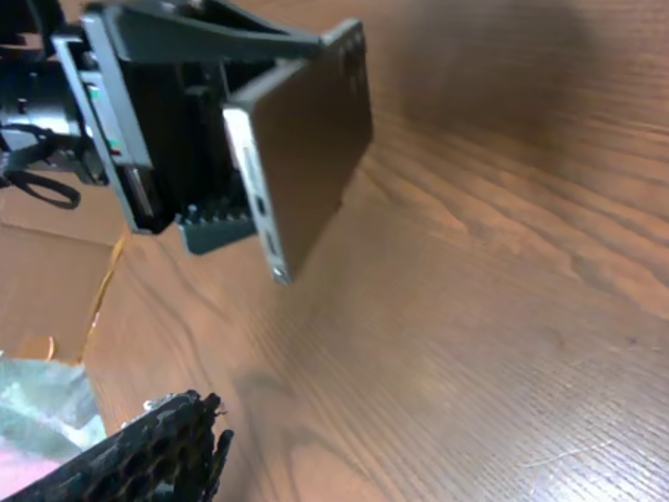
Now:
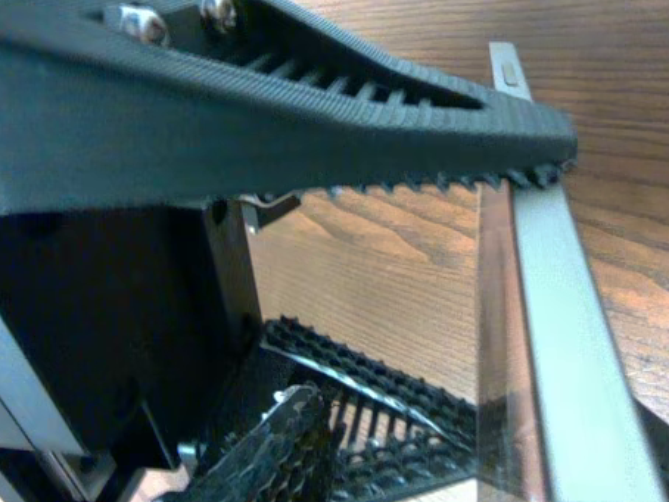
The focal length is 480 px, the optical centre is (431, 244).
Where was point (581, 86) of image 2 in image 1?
[621, 88]
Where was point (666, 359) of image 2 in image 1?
[649, 343]
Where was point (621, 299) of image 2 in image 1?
[620, 285]
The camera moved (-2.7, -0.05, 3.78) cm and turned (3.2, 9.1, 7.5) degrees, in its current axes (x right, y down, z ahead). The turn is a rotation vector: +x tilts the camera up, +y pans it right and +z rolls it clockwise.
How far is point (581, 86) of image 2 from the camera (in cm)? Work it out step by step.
In image 1: (621, 88)
Lens distortion: small
Without the rotation = (621, 88) rotated by (-3.2, -9.1, -7.5) degrees = (517, 106)
Shift in x = 517 - 581 = -64 px
Pixels from centre = 517 - 431 = 86 px
Depth = (focal length * move right - pixels from centre * move ahead) / shift = (480 * (-2.7) - 86 * 3.78) / (-64) = (-1296 - 325.08) / (-64) = -1621.08 / (-64) = 25.3 cm
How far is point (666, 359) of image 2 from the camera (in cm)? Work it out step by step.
In image 1: (649, 343)
Lens distortion: small
Without the rotation = (649, 343) rotated by (-3.2, -9.1, -7.5) degrees = (577, 341)
Shift in x = 577 - 666 = -89 px
Pixels from centre = 577 - 431 = 146 px
Depth = (focal length * move right - pixels from centre * move ahead) / shift = (480 * (-2.7) - 146 * 3.78) / (-89) = (-1296 - 551.88) / (-89) = -1847.88 / (-89) = 20.8 cm
